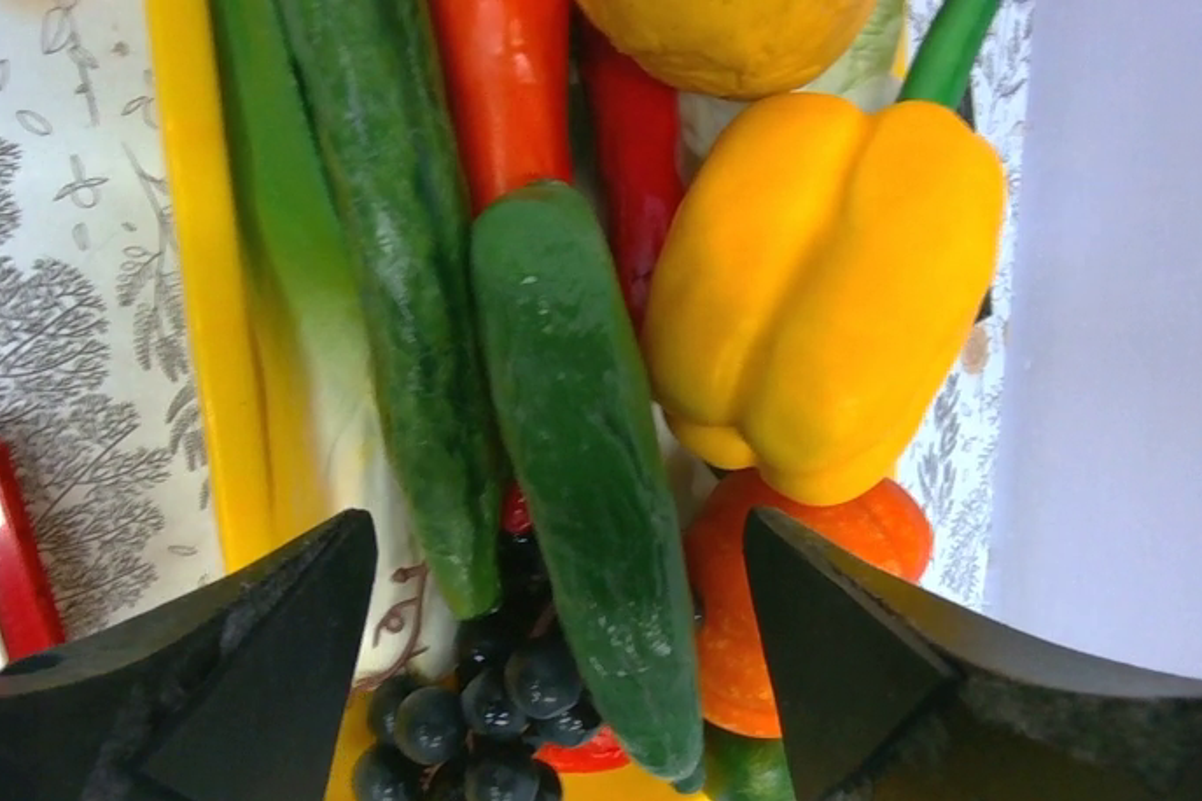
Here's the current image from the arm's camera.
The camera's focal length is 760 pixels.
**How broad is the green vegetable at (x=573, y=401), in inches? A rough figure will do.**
1 in, roughly.

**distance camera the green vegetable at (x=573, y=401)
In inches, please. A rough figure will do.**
6 in from the camera.

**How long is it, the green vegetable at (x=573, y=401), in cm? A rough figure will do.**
About 14 cm.

